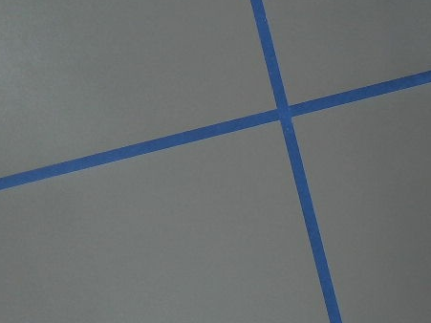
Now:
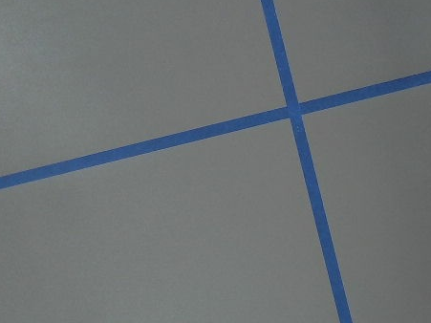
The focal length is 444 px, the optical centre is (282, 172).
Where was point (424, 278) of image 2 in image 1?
[412, 276]
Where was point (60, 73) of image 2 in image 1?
[59, 77]
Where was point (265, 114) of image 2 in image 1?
[256, 116]
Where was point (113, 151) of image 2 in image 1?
[109, 152]
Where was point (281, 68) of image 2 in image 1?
[272, 72]
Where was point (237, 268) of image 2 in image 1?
[229, 266]
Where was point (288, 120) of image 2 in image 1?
[278, 122]
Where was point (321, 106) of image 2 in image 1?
[311, 108]
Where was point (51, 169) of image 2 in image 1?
[49, 170]
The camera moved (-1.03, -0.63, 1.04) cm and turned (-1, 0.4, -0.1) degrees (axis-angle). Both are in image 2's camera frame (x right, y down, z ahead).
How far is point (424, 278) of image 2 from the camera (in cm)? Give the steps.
Same point in image 1: (412, 276)
Lens distortion: small
With the camera's turn undone = (412, 276) rotated by (1, -0.4, 0.1) degrees = (408, 268)
Disparity in x = 408 − 424 = -16 px
Pixels from centre = 408 − 282 = 126 px
Depth = (focal length × move right − pixels from centre × move ahead) / disparity = (444 × (-1.03) − 126 × 1.04) / (-16) = (-457.32 − 131.04) / (-16) = -588.36 / (-16) = 36.8 cm
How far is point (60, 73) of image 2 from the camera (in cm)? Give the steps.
Same point in image 1: (59, 77)
Lens distortion: small
With the camera's turn undone = (59, 77) rotated by (1, -0.4, 0.1) degrees = (54, 68)
Disparity in x = 54 − 60 = -6 px, too small to triangulate
Estimated depth ≈ 36.9 cm
